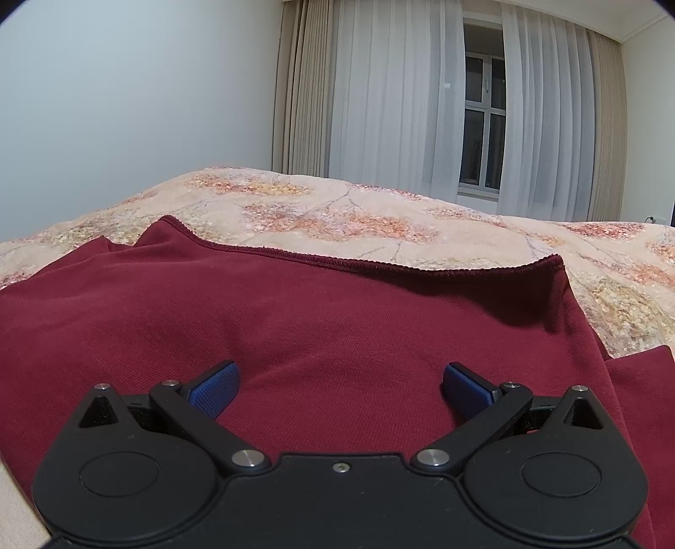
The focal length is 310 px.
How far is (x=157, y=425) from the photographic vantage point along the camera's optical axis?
78 millimetres

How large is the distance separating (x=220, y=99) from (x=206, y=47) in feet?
1.415

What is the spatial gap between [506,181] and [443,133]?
2.153 feet

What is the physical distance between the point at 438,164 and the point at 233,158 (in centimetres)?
164.6

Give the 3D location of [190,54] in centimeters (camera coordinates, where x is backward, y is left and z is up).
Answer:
(-139.7, 95.3, 149.6)

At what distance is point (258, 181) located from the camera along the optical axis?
0.694 metres

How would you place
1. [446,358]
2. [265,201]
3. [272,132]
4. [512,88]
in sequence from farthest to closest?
[272,132], [512,88], [265,201], [446,358]

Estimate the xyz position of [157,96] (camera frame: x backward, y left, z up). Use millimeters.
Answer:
(-1321, 1051, 1118)

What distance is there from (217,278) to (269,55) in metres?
2.869

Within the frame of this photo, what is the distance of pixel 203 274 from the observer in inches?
8.43

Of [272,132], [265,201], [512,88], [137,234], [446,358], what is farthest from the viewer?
[272,132]

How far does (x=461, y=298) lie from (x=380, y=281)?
0.062 meters

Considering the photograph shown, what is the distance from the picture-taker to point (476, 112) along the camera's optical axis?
2634 millimetres

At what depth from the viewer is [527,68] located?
1807 mm

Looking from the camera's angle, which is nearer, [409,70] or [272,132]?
[409,70]

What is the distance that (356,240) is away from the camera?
391 mm

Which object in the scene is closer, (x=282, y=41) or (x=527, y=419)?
(x=527, y=419)

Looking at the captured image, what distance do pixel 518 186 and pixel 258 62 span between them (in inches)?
94.46

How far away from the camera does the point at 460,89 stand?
2106mm

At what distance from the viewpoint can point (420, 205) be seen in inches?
23.25

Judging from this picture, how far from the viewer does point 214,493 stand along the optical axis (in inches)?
1.75

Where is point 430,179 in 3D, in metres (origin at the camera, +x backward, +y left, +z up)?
(-2.445, -0.748, 0.936)
